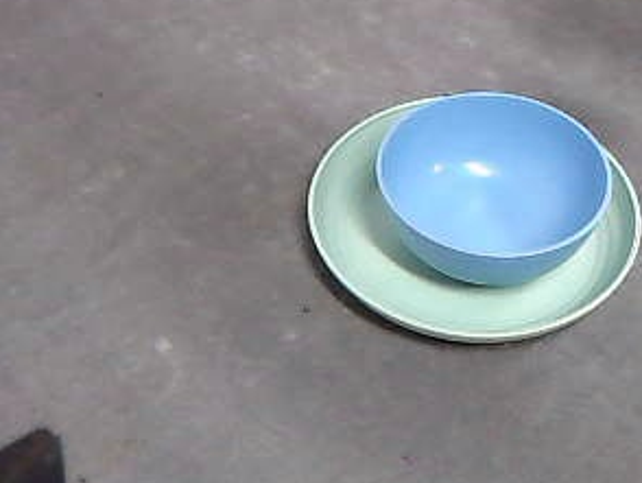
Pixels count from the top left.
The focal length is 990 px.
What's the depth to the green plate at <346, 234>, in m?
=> ~0.595 m
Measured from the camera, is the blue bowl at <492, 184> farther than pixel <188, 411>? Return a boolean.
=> True
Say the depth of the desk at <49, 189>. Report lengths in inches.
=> ~25.4 in
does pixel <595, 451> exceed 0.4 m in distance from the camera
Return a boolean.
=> True
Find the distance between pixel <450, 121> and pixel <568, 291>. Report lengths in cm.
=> ~13.2 cm
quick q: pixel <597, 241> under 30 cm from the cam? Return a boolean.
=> False
